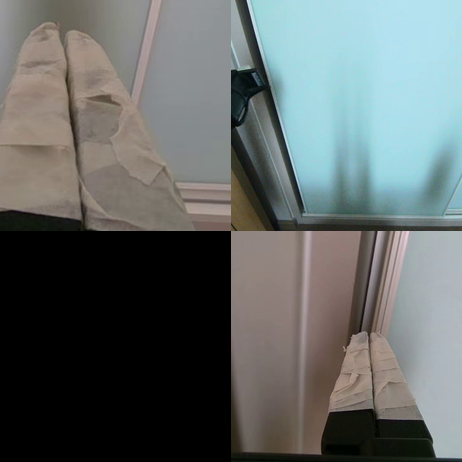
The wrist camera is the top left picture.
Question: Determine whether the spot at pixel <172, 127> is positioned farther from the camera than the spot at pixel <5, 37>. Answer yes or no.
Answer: yes

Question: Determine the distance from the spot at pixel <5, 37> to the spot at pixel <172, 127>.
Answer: approximately 277 mm

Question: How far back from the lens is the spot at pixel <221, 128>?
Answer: approximately 764 mm

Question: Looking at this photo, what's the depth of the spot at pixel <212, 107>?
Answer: approximately 732 mm

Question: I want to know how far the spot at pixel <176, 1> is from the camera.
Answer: approximately 607 mm

